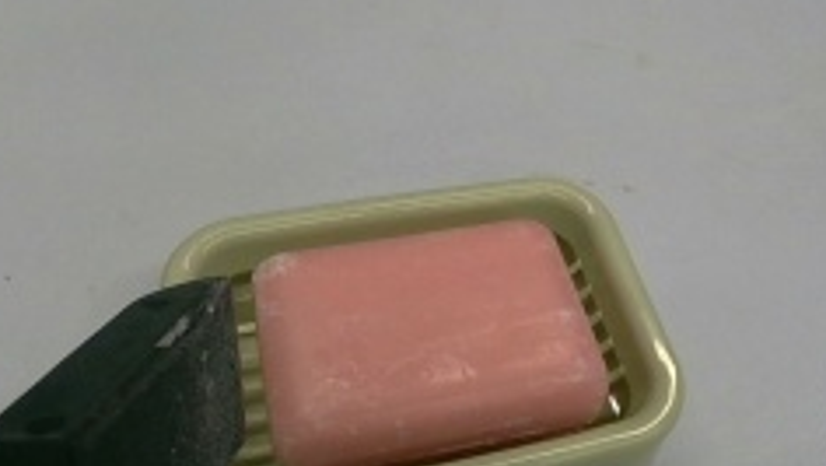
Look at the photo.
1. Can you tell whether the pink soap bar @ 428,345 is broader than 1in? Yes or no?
yes
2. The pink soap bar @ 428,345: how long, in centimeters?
7.5cm, roughly.
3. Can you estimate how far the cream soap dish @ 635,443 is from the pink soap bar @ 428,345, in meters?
I get 0.054m.
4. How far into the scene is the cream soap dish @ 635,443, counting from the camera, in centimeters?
Estimated at 17.9cm.
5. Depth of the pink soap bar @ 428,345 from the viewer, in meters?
About 0.171m from the camera.
